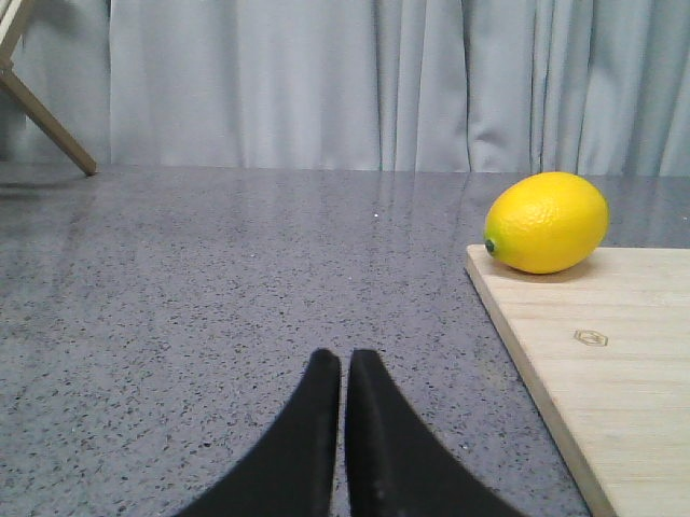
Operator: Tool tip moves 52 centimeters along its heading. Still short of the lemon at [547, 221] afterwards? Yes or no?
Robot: No.
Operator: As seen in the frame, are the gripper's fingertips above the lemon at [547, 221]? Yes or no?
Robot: No.
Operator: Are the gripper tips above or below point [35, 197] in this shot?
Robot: Below.
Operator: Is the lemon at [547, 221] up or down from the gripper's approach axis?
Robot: down
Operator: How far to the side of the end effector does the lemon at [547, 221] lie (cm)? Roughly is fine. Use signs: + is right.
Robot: 13
